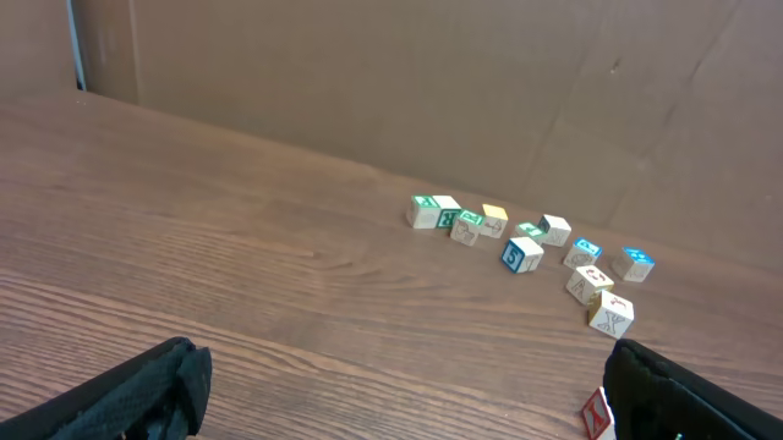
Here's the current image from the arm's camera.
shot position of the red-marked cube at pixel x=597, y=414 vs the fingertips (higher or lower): Lower
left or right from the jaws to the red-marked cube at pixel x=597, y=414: Right
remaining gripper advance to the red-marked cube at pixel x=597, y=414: 13.1 cm
